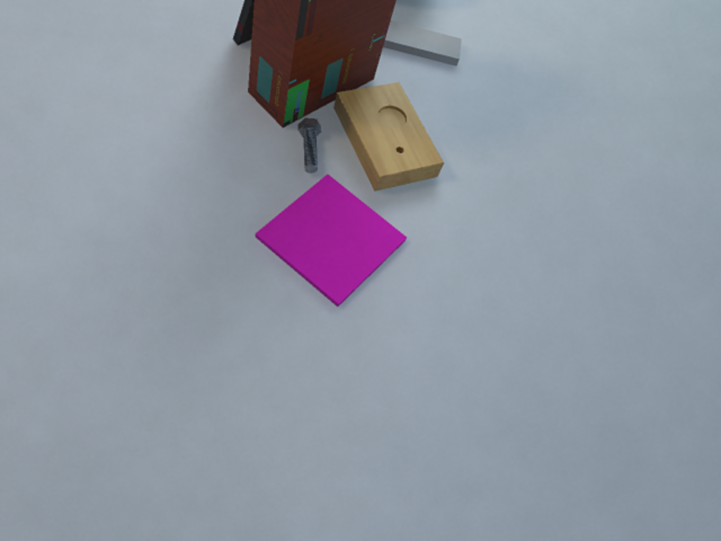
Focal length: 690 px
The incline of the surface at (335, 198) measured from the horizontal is 0°.
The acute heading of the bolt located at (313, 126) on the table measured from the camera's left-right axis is 86°.
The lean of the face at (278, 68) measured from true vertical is 0°.
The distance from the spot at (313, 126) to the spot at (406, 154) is 0.07 meters.
